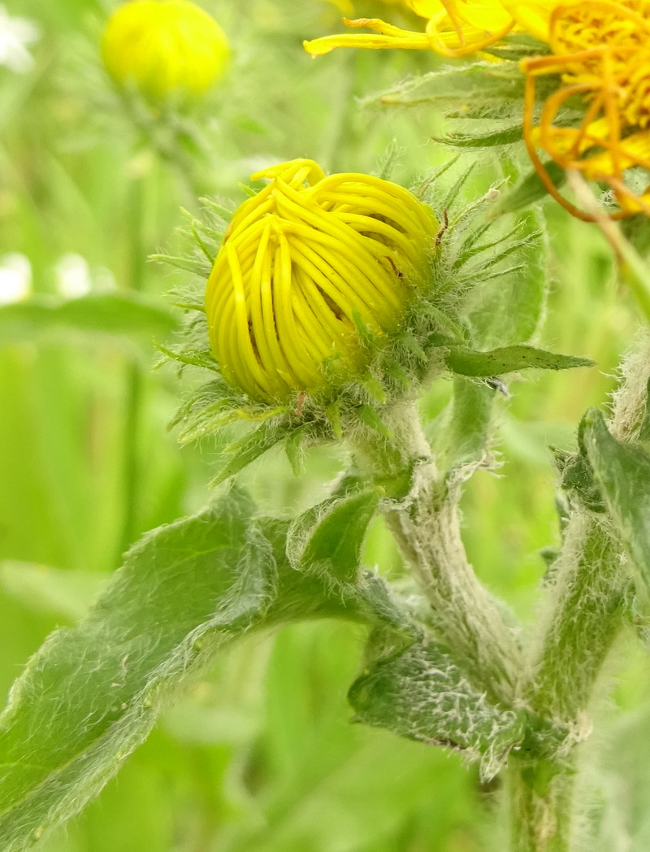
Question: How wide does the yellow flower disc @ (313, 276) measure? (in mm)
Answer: 18 millimetres

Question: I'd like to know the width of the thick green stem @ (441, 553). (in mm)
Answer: 5 millimetres

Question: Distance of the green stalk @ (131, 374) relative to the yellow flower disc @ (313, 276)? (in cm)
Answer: 8.0 centimetres

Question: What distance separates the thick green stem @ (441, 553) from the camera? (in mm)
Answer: 113 millimetres

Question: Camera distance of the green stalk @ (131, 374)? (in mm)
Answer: 175 millimetres

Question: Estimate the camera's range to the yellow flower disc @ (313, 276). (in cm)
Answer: 9.8 centimetres

